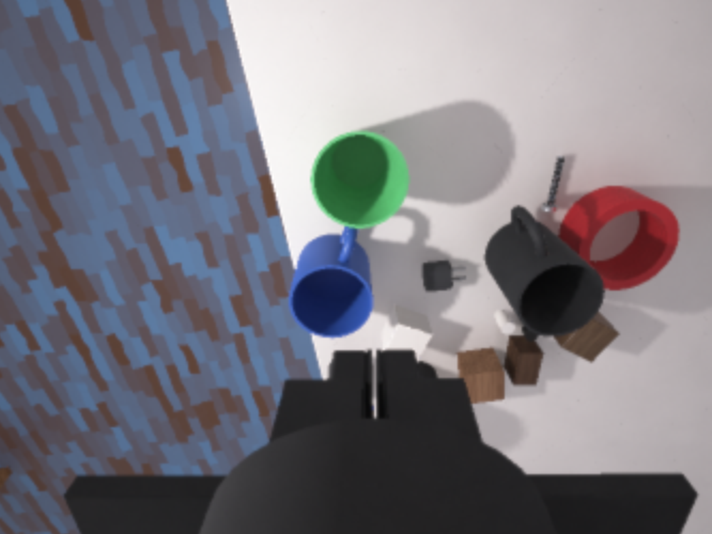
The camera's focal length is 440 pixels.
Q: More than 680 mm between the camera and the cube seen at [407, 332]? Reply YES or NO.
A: NO
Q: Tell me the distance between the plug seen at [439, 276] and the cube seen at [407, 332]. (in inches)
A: 3
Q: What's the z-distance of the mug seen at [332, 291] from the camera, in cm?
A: 50
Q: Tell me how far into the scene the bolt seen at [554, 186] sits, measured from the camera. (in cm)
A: 45
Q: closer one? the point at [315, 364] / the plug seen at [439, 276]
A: plug seen at [439, 276]
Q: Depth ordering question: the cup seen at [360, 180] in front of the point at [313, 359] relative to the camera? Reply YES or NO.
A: YES
